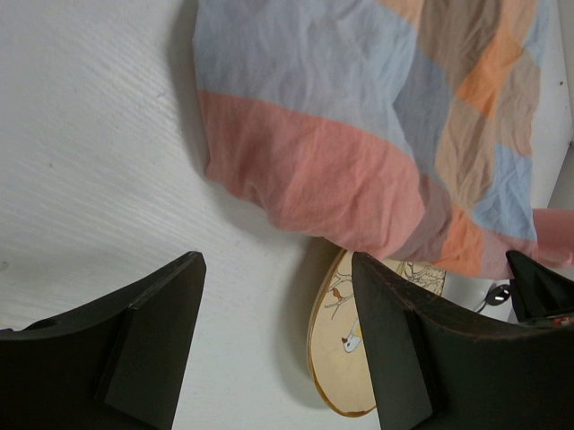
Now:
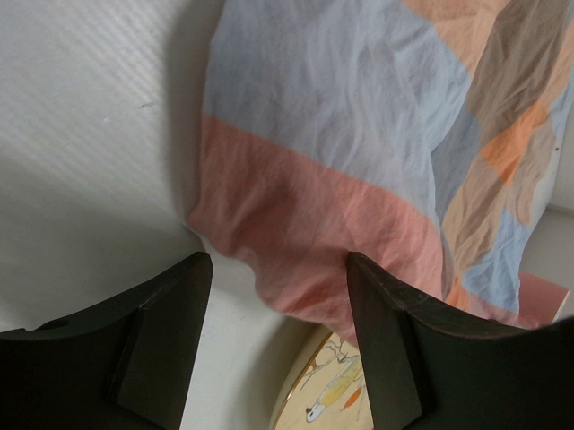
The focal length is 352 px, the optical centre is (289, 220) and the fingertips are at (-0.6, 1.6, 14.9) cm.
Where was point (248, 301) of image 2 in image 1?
[267, 239]
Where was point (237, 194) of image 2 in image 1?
[232, 142]
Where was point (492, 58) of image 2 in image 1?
[435, 8]
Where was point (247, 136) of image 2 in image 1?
[228, 98]
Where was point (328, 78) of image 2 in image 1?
[280, 48]
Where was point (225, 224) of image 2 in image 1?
[230, 167]
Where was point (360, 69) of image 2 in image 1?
[309, 39]
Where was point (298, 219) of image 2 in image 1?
[276, 151]
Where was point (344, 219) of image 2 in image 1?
[315, 149]
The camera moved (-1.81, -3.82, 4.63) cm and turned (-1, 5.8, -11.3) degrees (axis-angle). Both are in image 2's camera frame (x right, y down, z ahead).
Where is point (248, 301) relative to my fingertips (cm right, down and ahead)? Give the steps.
Match in image 1: (267, 239)
Lens distortion: small
Without the rotation = (267, 239) rotated by (1, -5.8, 11.3) degrees = (228, 225)
Parallax in y = 225 − 301 = -76 px
Pixels from centre = 225 − 220 = 5 px
Depth = (focal length × move down − pixels from centre × move ahead) ÷ parallax = (352 × (-3.82) − 5 × 4.63) ÷ (-76) = (-1344.64 − 23.15) ÷ (-76) = -1367.79 ÷ (-76) = 18.0 cm
Right of the camera = (x − centre x) × depth ÷ focal length = (248 − 289) × 18.0 ÷ 352 = -2.1 cm
Down from the camera = (y − centre y) × depth ÷ focal length = (301 − 220) × 18.0 ÷ 352 = 4.1 cm
From the fingertips = (right, down, depth) − fingertips = (-2.1, 4.1, 18.0) − (-0.6, 1.6, 14.9) = (-1.5, 2.5, 3.1) cm
Between the fingers? no
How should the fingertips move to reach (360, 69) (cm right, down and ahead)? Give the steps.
Match in image 1: (309, 39)
Lens distortion: small
Without the rotation = (309, 39) rotated by (1, -5.8, 11.3) degrees = (309, 36)
Parallax in x = 309 − 360 = -51 px
Pixels from centre = 309 − 289 = 20 px
Depth = (focal length × move right − pixels from centre × move ahead) ÷ parallax = (352 × (-1.81) − 20 × 4.63) ÷ (-51) = (-637.12 − 92.6) ÷ (-51) = -729.72 ÷ (-51) = 14.3 cm
Right of the camera = (x − centre x) × depth ÷ focal length = (360 − 289) × 14.3 ÷ 352 = 2.9 cm
Down from the camera = (y − centre y) × depth ÷ focal length = (69 − 220) × 14.3 ÷ 352 = -6.1 cm
From the fingertips = (right, down, depth) − fingertips = (2.9, -6.1, 14.3) − (-0.6, 1.6, 14.9) = (3.5, -7.7, -0.6) cm
Between the fingers? no
